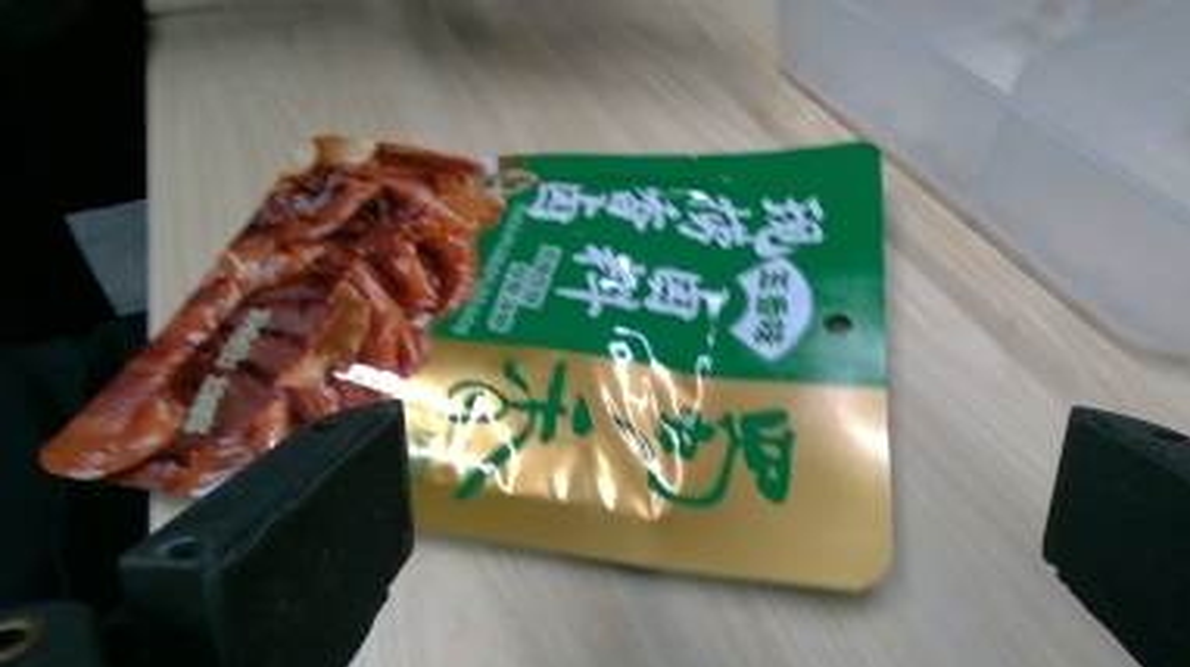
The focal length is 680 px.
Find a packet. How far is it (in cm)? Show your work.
Pixel: (609, 310)
Opposite edges: (136, 359), (884, 368)
Span in pixels = √((884 − 136)² + (368 − 359)²) = 748 px
Physical span ≈ 22.6 cm
Distance from the camera = focal length × physical span / span in pixels = 680 × 22.6 / 748 = 20.5 cm
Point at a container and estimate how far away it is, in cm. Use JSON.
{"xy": [1107, 119], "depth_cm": 23.0}
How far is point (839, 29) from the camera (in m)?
0.250
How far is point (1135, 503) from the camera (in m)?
0.075
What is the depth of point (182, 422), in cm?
19.2
